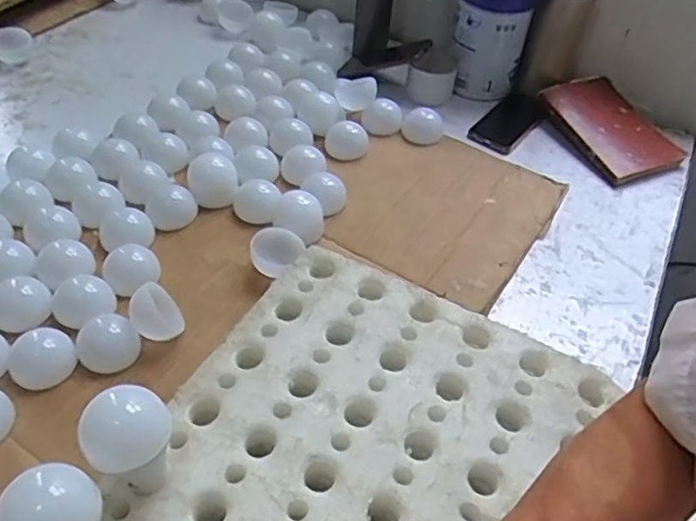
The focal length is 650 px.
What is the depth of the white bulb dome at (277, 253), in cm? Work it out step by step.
Opposite edges: (255, 269), (292, 232)
Physical span ≈ 6.5 cm
Apparent span = √((292 − 255)² + (269 − 232)²) = 52 px
Depth = focal length × physical span ÷ apparent span = 650 × 6.5 ÷ 52 = 81.2 cm
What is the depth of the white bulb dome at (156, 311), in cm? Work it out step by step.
Opposite edges: (137, 289), (173, 339)
Physical span ≈ 6.8 cm
Apparent span = √((173 − 137)² + (339 − 289)²) = 62 px
Depth = focal length × physical span ÷ apparent span = 650 × 6.8 ÷ 62 = 71.3 cm
